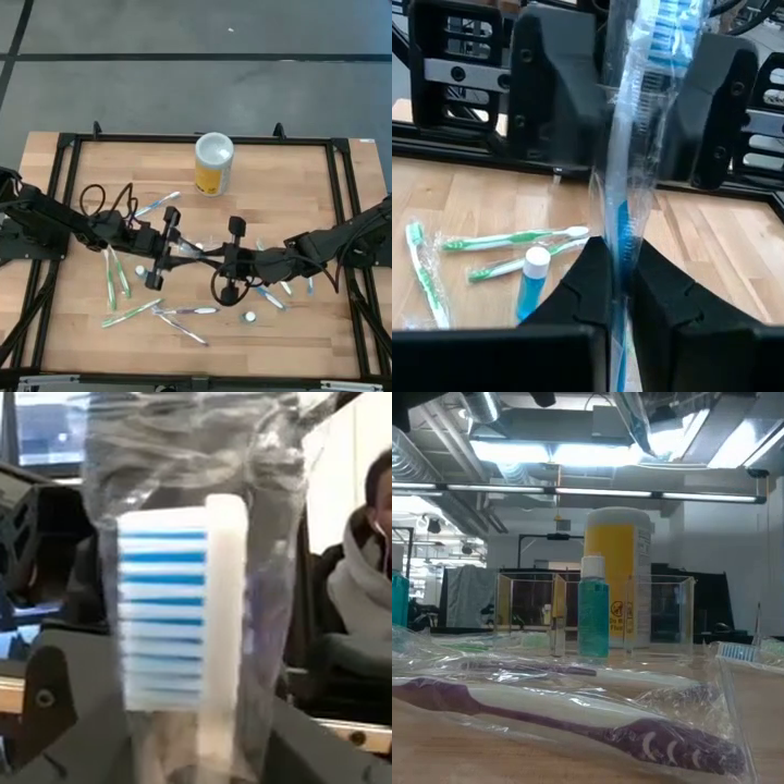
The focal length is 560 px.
Of point (83, 536) and point (363, 707), which one is farther from the camera?
That would be point (83, 536).

How far is point (290, 688) from me, looking through this camera, in meters?
Close to 0.181 meters.

Where along the depth axis is point (76, 733), counting from the camera, in meters?
The camera is 0.080 meters from point (76, 733).

Distance of point (363, 707) relative to point (76, 733), in meters?
My estimate is 0.134 meters.

Checking: how far is point (173, 655) from my camera right now, in meters?
The depth is 0.073 meters.

